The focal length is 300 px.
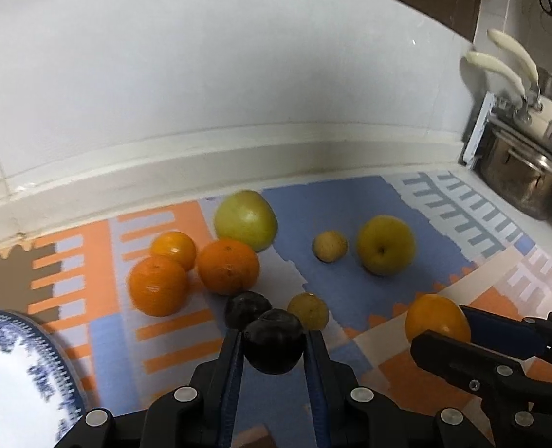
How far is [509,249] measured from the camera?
0.997 feet

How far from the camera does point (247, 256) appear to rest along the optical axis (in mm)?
193

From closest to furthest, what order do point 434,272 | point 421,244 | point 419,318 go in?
point 419,318 → point 434,272 → point 421,244

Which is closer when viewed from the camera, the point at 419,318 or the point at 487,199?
the point at 419,318

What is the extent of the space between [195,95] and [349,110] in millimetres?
195

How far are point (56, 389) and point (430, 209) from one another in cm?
40.8

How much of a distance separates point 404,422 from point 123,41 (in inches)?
11.90

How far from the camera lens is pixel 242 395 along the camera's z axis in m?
0.15

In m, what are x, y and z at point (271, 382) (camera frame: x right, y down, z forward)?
(-0.002, 0.091, 0.154)

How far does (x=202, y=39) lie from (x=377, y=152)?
28.0cm

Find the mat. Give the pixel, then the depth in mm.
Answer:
(354, 204), 317 mm

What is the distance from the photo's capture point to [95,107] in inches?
8.65

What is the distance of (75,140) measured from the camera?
22.6 centimetres

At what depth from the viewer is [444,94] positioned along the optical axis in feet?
1.36

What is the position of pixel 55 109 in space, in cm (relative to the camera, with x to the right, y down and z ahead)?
(-19.3, -11.0, 19.9)

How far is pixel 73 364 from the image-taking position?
0.461 ft

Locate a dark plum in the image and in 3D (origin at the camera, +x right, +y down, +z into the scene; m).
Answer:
[273,345], at (-0.001, 0.047, 0.110)

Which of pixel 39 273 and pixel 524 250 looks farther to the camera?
pixel 524 250

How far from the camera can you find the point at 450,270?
0.26m
